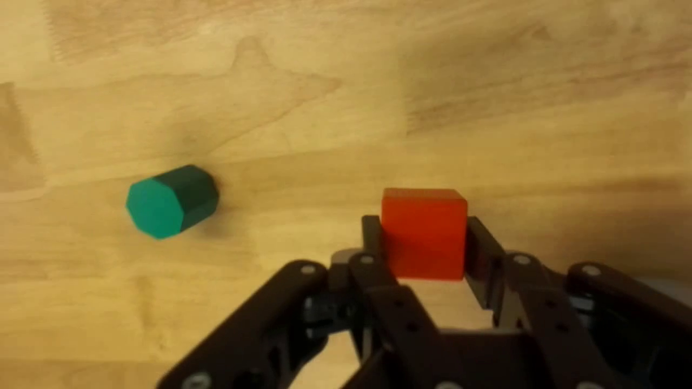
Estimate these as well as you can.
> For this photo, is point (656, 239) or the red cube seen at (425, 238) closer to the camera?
The red cube seen at (425, 238).
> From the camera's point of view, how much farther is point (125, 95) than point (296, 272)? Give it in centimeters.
14.1cm.
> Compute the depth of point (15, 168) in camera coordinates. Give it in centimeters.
29.7cm.
